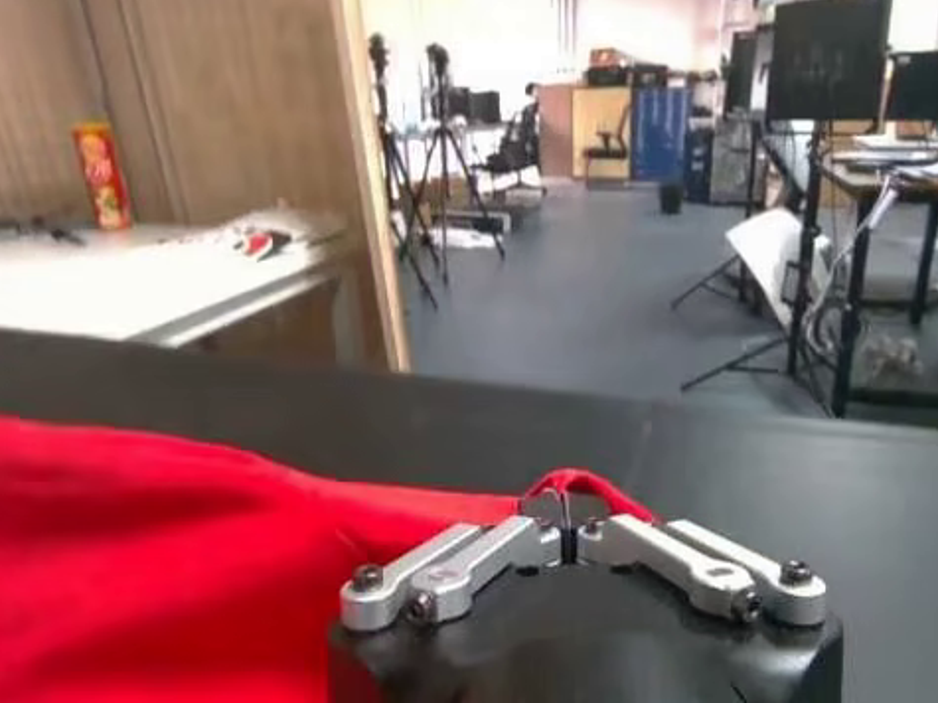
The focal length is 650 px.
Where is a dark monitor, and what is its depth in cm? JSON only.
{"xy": [826, 78], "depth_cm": 180.5}
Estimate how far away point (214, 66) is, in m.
1.367
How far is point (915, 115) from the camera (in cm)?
321.9
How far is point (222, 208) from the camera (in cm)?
148.5
